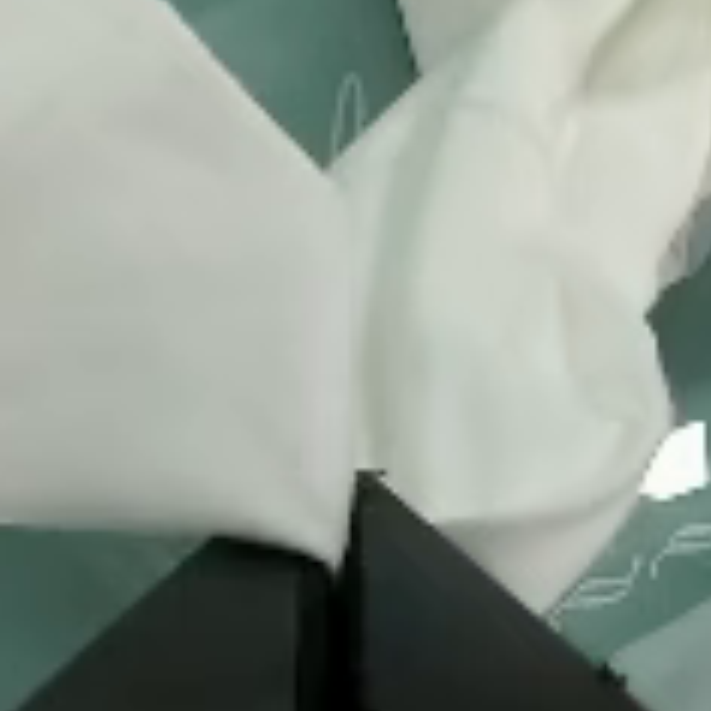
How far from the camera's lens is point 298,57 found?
0.944 feet

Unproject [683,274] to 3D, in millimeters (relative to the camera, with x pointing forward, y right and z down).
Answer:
(362, 82, -20)

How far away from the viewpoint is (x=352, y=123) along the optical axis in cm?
29.7

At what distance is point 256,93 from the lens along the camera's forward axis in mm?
284

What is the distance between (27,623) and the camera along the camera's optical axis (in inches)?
10.82

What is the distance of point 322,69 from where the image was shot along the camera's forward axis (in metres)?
0.291

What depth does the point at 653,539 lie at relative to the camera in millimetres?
372

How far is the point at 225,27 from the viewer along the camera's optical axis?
27.7 cm

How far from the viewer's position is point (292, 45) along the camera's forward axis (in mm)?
287

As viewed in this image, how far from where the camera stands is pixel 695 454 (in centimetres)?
37.6
